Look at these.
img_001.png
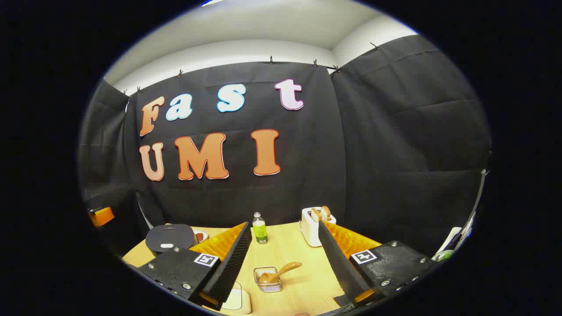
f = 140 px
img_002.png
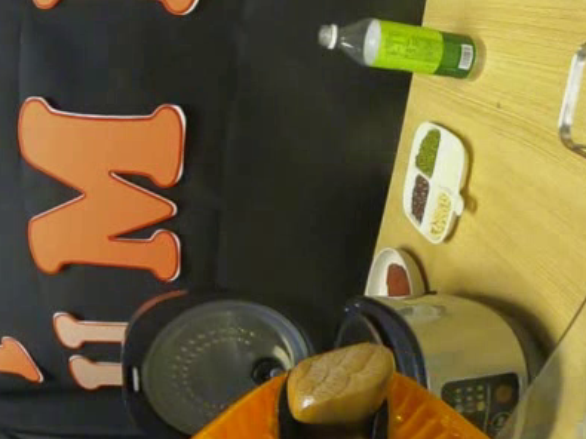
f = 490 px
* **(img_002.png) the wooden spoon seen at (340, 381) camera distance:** 122 millimeters
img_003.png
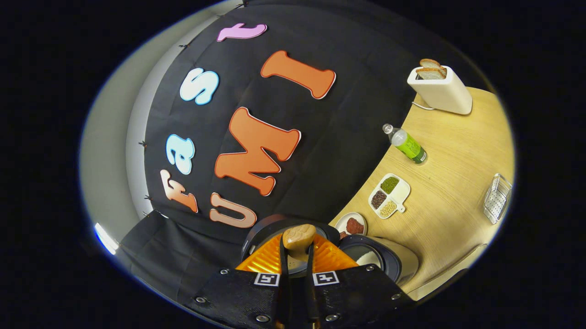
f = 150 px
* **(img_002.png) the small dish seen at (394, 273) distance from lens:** 795 millimeters
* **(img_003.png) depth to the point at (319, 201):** 750 millimeters
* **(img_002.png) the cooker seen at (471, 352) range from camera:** 367 millimeters
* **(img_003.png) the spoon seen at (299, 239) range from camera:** 105 millimeters
